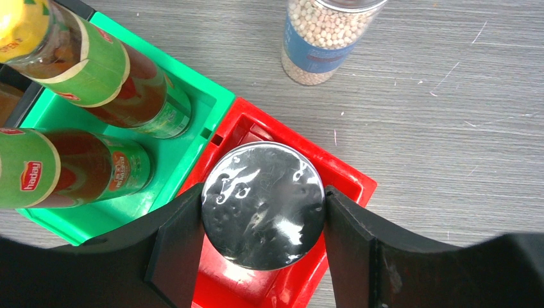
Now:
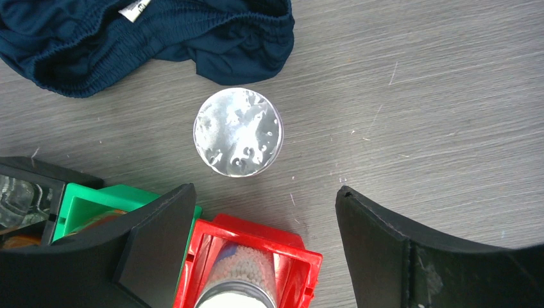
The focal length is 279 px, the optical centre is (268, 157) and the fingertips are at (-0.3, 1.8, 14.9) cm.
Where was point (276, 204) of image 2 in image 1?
[316, 138]
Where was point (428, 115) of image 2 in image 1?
[507, 88]
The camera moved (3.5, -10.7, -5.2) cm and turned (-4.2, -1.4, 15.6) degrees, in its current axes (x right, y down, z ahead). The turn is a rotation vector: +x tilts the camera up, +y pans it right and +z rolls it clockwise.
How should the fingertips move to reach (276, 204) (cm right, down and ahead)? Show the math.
Match in image 1: (316, 138)
Lens distortion: small
With the camera's turn undone = (316, 138) rotated by (4.2, 1.4, -15.6) degrees = (314, 104)
Parallax in y = 104 - 204 = -100 px
Pixels from centre = 104 - 157 = -53 px
Depth = (focal length * move down - pixels from centre * move ahead) / parallax = (279 * (-10.7) - (-53) * (-5.2)) / (-100) = (-2985.3 - 275.6) / (-100) = -3260.9 / (-100) = 32.6 cm
Right of the camera = (x - centre x) * depth / focal length = (276 - 268) * 32.6 / 279 = 0.9 cm
Down from the camera = (y - centre y) * depth / focal length = (204 - 157) * 32.6 / 279 = 5.5 cm
From the fingertips = (right, down, depth) - fingertips = (0.9, 5.5, 32.6) - (-0.3, 1.8, 14.9) = (1.2, 3.7, 17.7) cm
Would the fingertips close on that exact spot? no
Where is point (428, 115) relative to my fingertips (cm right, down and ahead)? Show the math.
Match in image 1: (507, 88)
Lens distortion: small
With the camera's turn undone = (507, 88) rotated by (4.2, 1.4, -15.6) degrees = (495, -2)
Parallax in y = -2 - 115 = -117 px
Pixels from centre = -2 - 157 = -159 px
Depth = (focal length * move down - pixels from centre * move ahead) / parallax = (279 * (-10.7) - (-159) * (-5.2)) / (-117) = (-2985.3 - 826.8) / (-117) = -3812.1 / (-117) = 32.6 cm
Right of the camera ~ 18.9 cm
Down from the camera ~ -4.9 cm
From the fingertips = (right, down, depth) - fingertips = (18.9, -4.9, 32.6) - (-0.3, 1.8, 14.9) = (19.2, -6.7, 17.7) cm
Would the fingertips close on that exact spot? no
